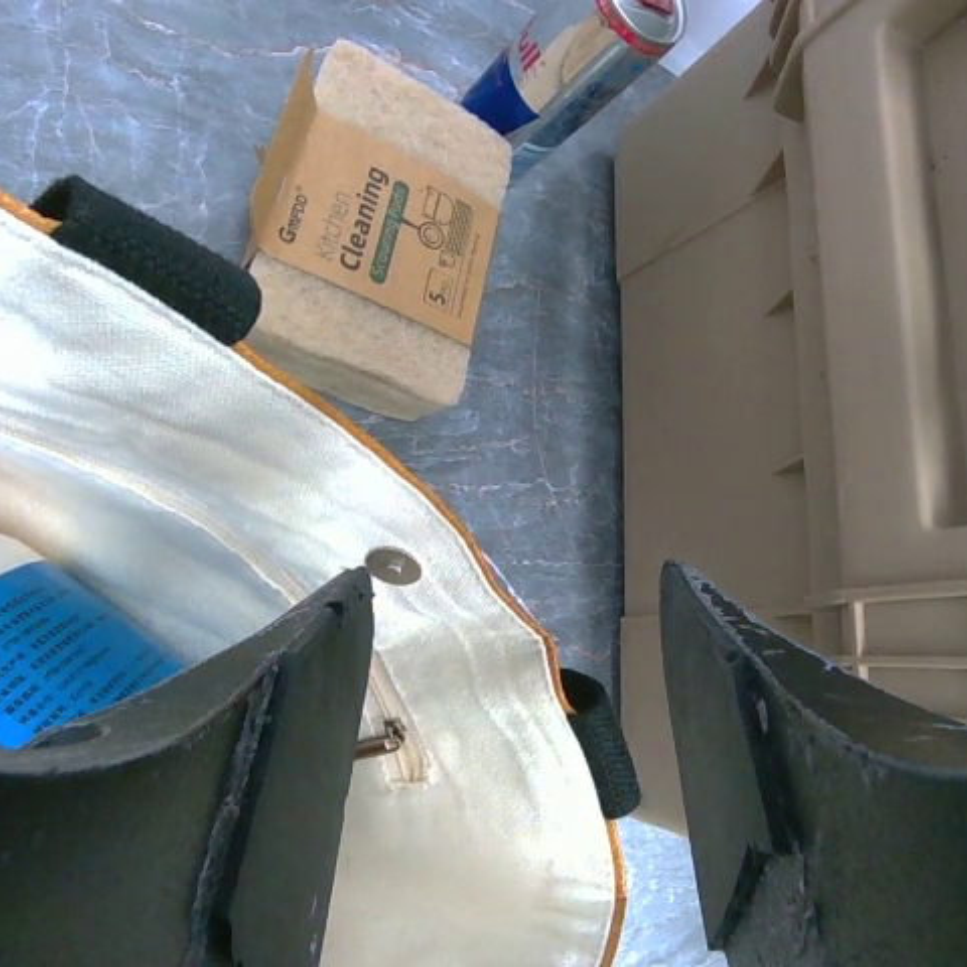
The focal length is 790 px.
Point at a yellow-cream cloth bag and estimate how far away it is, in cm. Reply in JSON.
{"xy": [55, 411], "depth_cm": 14.1}
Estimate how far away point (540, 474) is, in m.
0.431
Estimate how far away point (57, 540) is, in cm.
23.0
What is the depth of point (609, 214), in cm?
49.5
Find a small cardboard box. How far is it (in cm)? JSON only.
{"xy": [349, 210], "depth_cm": 33.4}
